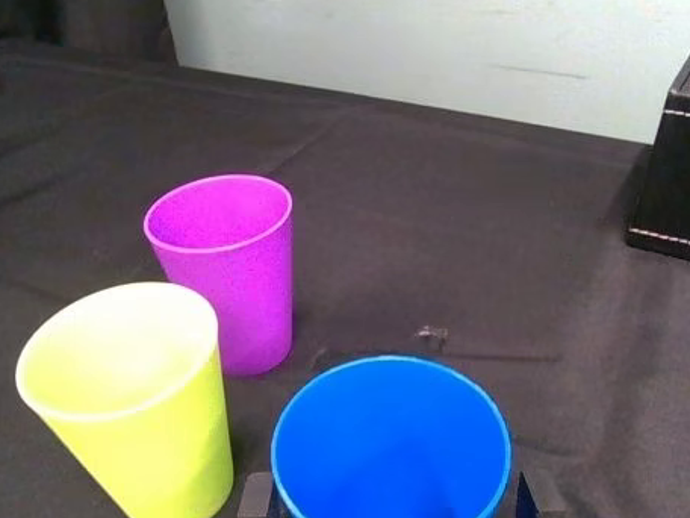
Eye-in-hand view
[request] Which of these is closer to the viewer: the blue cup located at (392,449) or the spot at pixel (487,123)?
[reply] the blue cup located at (392,449)
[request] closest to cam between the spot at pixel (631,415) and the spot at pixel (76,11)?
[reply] It's the spot at pixel (631,415).
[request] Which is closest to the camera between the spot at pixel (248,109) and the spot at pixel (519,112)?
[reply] The spot at pixel (248,109).
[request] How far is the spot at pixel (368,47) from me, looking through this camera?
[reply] 0.856 m.
